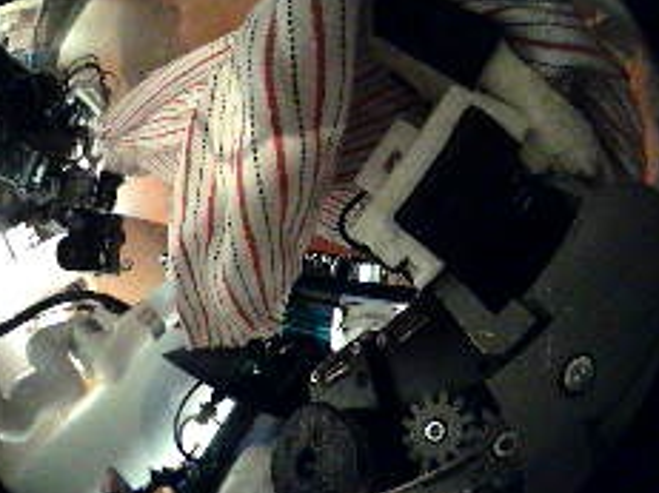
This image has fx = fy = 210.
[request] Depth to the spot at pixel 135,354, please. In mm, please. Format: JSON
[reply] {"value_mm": 314}
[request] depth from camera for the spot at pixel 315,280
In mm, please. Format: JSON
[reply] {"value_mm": 394}
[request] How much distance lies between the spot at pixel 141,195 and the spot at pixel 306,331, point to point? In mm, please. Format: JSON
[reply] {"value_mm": 441}
